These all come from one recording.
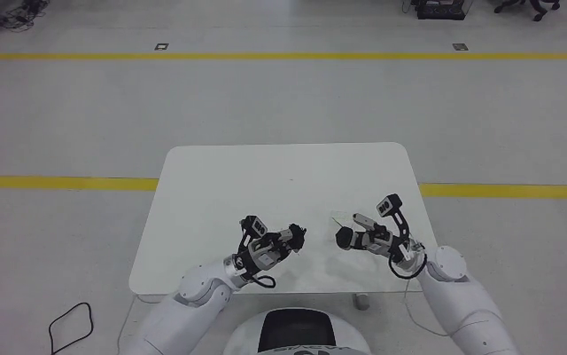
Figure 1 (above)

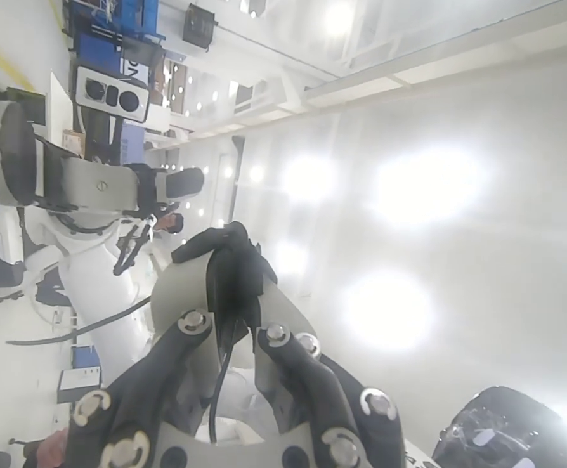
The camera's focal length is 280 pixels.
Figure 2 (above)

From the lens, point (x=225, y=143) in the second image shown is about 6.96 m away.
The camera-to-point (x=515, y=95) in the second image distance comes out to 3.85 m.
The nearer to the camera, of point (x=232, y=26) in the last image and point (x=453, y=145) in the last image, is point (x=453, y=145) in the last image.
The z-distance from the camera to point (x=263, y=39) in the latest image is 5.47 m.
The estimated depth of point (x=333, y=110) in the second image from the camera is 5.49 m.
